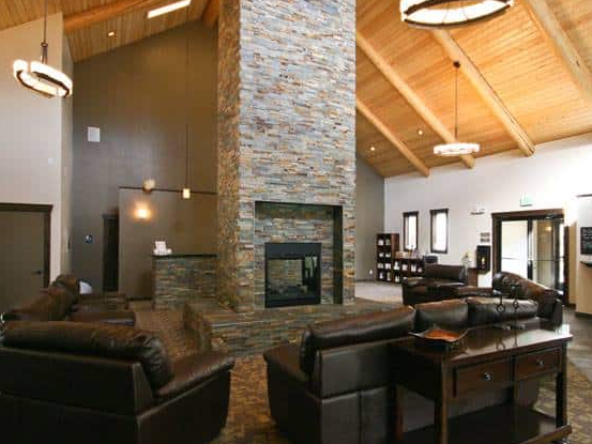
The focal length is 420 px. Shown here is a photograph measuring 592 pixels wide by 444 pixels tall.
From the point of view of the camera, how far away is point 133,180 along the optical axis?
420 inches

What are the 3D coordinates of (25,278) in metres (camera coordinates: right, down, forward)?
(-4.60, 0.99, 7.74)

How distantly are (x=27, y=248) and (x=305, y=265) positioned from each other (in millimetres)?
4902

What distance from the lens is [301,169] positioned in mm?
6234

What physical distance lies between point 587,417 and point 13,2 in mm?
9018

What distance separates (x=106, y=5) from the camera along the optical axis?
27.2 feet

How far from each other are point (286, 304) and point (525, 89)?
6090mm

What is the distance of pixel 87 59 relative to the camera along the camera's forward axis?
1028 cm

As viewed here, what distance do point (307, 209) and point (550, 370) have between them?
4.37 m

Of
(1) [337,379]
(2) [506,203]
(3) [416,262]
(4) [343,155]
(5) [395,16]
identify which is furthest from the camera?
(3) [416,262]

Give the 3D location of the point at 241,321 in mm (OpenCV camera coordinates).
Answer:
(-675, 1265, 5407)

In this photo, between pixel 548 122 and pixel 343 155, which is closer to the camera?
pixel 343 155

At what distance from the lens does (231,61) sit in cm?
645

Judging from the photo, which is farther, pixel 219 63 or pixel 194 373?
pixel 219 63

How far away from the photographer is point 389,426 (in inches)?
102

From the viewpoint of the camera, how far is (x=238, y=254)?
593cm

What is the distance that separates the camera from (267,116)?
240 inches

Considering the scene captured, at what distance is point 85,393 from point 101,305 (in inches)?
147

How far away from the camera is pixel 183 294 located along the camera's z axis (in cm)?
855

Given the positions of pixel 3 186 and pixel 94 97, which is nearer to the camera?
pixel 3 186

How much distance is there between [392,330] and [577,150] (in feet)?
24.9

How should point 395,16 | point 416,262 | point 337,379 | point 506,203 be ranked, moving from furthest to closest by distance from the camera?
1. point 416,262
2. point 506,203
3. point 395,16
4. point 337,379

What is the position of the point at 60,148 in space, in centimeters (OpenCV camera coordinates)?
(-407, -127, 791)
